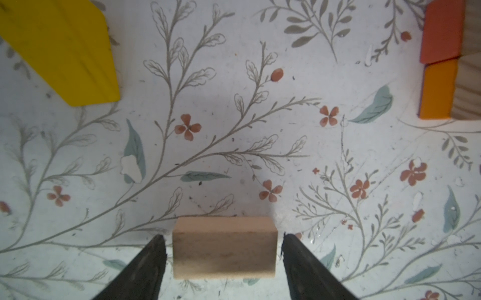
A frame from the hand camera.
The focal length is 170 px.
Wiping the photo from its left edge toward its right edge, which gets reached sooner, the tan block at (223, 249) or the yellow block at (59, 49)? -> The yellow block
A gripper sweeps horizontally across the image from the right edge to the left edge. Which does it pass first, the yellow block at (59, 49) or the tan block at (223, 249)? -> The tan block
